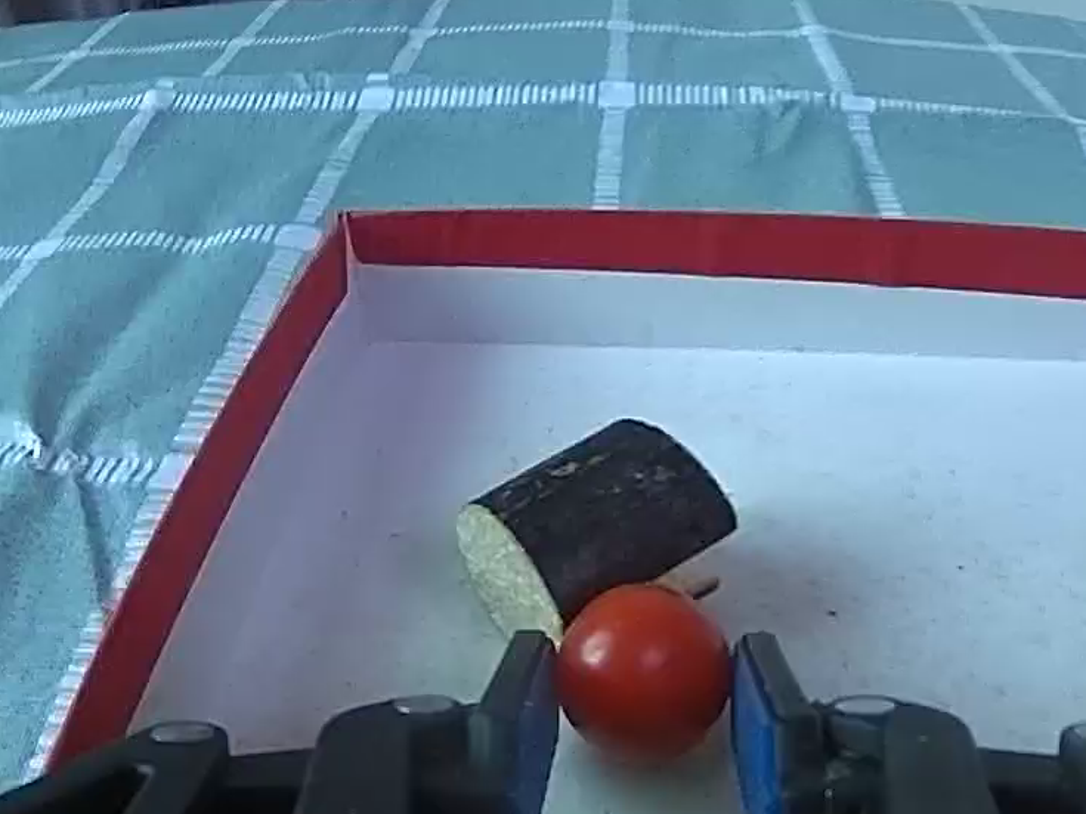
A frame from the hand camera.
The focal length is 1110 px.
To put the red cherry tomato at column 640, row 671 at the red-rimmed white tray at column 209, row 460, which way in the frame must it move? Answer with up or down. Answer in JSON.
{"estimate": "up"}
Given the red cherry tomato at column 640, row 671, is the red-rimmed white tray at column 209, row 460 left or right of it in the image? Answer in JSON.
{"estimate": "left"}
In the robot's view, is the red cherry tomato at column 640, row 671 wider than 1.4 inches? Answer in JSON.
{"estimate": false}
